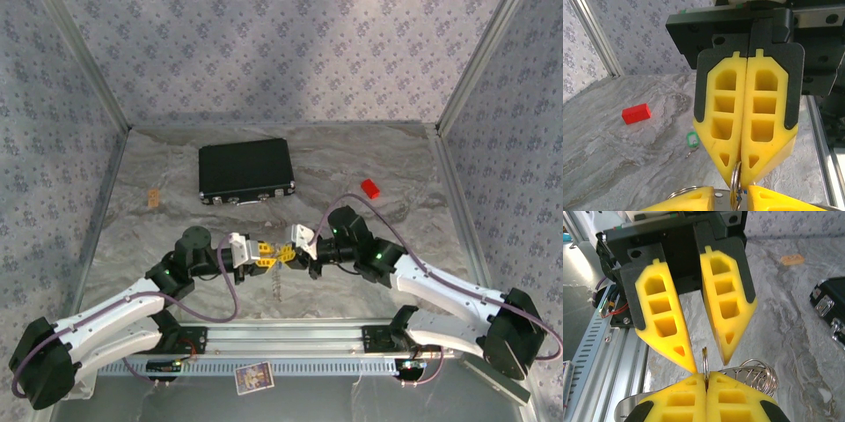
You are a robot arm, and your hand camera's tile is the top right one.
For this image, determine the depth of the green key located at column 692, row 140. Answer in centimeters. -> 41.4 centimeters.
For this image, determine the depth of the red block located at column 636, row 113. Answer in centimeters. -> 48.4 centimeters.
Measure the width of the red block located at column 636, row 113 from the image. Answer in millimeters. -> 39 millimeters.
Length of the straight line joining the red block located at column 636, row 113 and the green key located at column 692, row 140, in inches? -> 6.9 inches.
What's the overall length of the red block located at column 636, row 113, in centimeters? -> 6.5 centimeters.
